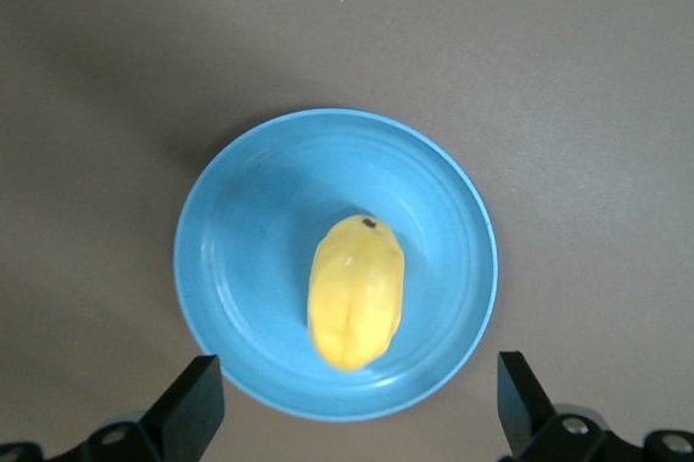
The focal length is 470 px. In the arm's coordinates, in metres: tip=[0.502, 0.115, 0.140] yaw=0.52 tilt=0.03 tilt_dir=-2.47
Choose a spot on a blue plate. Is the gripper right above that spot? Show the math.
Blue plate: pixel (244, 248)
Where the gripper would land: (375, 309)
Offset right in the image ≈ -0.086 m
Offset up in the image ≈ 0.023 m
Image right, in the arm's axes = (cos(yaw), sin(yaw)) = (cos(0.52), sin(0.52)) = (0.868, 0.497)
Image up, in the arm's axes = (-sin(yaw), cos(yaw)) = (-0.497, 0.868)
Move = offset right × image right + offset up × image up = -0.086 × (0.868, 0.497) + 0.023 × (-0.497, 0.868) = (-0.086, -0.023) m
New position = tip + move = (0.502, 0.115) + (-0.086, -0.023) = (0.416, 0.092) m
Length of the move = √((-0.086)² + (-0.023)²) = 0.089 m
Lined up (within 0.02 m)? 0.089 ≥ 0.02, so no
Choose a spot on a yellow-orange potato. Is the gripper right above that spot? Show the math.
Yellow-orange potato: pixel (354, 292)
Where the gripper would land: (375, 309)
Offset right in the image ≈ -0.011 m
Offset up in the image ≈ 0.010 m
Image right, in the arm's axes = (cos(yaw), sin(yaw)) = (cos(0.52), sin(0.52)) = (0.868, 0.497)
Image up, in the arm's axes = (-sin(yaw), cos(yaw)) = (-0.497, 0.868)
Move = offset right × image right + offset up × image up = -0.011 × (0.868, 0.497) + 0.010 × (-0.497, 0.868) = (-0.015, 0.003) m
New position = tip + move = (0.502, 0.115) + (-0.015, 0.003) = (0.487, 0.118) m
Length of the move = √((-0.015)² + 0.003²) = 0.015 m
Lined up (within 0.02 m)? 0.015 < 0.02, so yes
